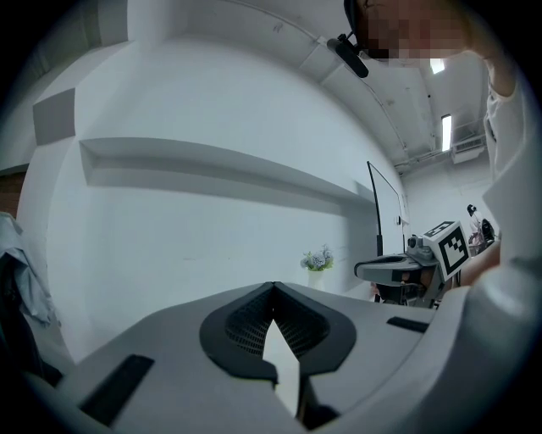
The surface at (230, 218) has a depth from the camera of 58.1 cm.
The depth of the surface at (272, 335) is 41.1 cm.
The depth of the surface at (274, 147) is 56.6 cm.
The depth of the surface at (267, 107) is 59.2 cm.
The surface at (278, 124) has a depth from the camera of 60.5 cm.
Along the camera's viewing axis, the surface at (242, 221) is 60.6 cm out.
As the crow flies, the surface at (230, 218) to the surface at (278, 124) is 56.0 cm.
